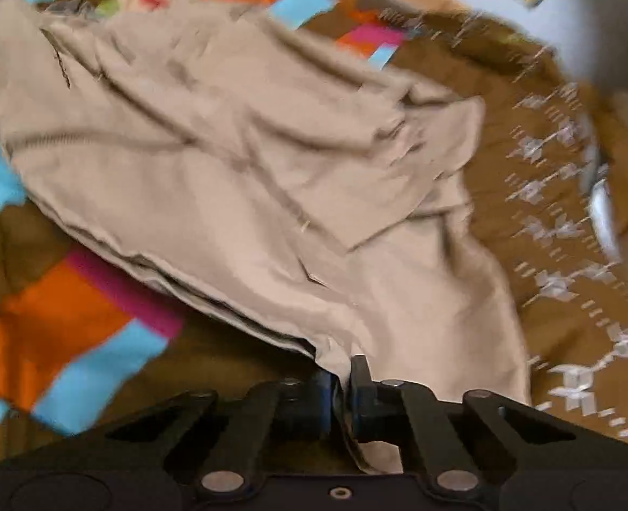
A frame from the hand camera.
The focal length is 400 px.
Input: Give the depth of the surface at (577, 250) relative to the camera. Answer in centimetres. Leave out the unit.
Output: 34.1
Input: Could you estimate how far the surface at (620, 422) is from the camera in centimetres? Leave out the unit.
Output: 16.9
Input: Say which is more distant from the camera: the surface at (483, 339) or the surface at (110, 435).
Output: surface at (483, 339)
